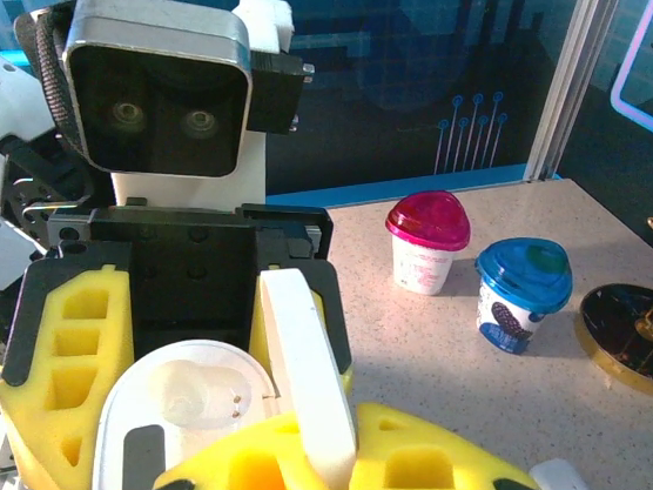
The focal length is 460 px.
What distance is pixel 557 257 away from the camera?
47.3 centimetres

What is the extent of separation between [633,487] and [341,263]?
39.8 centimetres

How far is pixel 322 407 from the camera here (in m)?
0.074

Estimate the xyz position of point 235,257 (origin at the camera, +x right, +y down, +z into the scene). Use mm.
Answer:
(-31, 4, 157)

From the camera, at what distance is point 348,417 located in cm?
7.4

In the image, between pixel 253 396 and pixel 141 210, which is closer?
pixel 253 396

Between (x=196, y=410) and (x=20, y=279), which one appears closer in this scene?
(x=196, y=410)

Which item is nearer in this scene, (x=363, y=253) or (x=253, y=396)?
(x=253, y=396)

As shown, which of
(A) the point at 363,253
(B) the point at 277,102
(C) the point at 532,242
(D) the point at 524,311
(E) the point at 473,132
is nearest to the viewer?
(B) the point at 277,102

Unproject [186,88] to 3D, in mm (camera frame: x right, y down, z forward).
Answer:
(-35, -39, 116)

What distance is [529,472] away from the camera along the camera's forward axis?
0.408 m

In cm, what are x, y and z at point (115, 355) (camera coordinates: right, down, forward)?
(-5.2, 2.7, 11.3)

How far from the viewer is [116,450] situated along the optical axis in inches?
3.74

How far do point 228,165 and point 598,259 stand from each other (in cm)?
65.4

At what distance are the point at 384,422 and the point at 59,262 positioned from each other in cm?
10.4

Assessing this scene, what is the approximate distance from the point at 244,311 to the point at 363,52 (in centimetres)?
59.8

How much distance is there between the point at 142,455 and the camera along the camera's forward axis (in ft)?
0.312

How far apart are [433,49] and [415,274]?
359 millimetres

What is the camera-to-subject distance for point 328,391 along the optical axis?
0.250 feet

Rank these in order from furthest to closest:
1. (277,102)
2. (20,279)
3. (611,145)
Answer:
(611,145), (20,279), (277,102)

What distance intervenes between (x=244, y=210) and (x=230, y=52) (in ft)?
0.212

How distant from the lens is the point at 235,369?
0.110m

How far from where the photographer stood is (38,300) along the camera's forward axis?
121 millimetres
